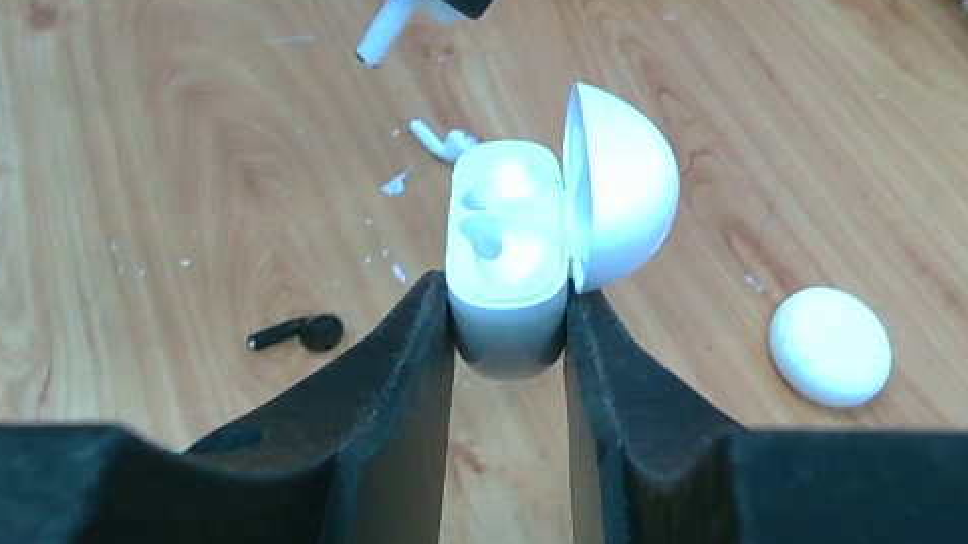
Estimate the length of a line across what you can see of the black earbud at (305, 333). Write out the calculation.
True size ≈ 3.0 cm
Endpoints: (255, 333), (341, 333)
Size in pixels = 341 - 255 = 86 px
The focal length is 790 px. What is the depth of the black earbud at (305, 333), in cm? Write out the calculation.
Distance from the camera = focal length × true size / size in pixels = 790 × 3.0 / 86 = 27.6 cm
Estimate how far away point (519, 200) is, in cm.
14.0
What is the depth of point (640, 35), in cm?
41.9
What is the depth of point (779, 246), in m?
0.357
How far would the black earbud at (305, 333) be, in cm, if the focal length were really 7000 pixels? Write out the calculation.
Distance from the camera = focal length × true size / size in pixels = 7000 × 3.0 / 86 = 244.2 cm
